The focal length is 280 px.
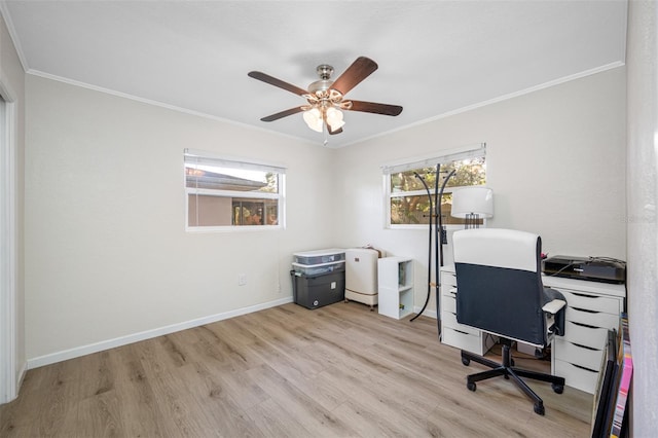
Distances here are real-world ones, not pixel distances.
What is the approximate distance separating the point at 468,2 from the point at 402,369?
8.29 ft

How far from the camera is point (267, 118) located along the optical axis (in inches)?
97.0

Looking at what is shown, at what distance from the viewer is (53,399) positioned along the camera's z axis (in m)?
1.87

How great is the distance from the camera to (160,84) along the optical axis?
2.48 meters

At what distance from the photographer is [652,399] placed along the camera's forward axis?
2.12 feet

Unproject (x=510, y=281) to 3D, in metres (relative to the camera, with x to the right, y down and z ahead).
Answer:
(1.14, 0.39, 1.72)

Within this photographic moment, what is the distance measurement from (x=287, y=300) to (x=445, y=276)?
2.22 m

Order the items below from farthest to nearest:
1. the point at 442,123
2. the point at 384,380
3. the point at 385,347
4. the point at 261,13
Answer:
the point at 442,123, the point at 385,347, the point at 384,380, the point at 261,13

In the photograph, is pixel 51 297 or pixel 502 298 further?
pixel 51 297

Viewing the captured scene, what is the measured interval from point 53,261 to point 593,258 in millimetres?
4444

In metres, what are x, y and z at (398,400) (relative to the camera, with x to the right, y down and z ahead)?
(0.46, 1.21, 1.83)

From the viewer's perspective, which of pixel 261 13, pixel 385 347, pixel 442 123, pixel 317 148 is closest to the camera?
pixel 261 13

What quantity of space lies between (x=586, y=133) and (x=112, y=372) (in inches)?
171

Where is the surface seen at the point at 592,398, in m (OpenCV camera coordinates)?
(1.75, 1.19, 1.83)

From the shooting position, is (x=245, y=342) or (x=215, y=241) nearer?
(x=245, y=342)

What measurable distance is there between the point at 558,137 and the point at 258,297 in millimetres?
3655

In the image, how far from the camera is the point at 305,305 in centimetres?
370

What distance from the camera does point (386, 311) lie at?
341 cm

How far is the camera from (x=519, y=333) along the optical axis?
1729mm

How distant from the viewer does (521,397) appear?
1.85 m

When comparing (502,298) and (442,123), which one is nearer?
(502,298)

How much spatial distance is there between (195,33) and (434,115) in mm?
2546

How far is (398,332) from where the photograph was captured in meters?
2.91
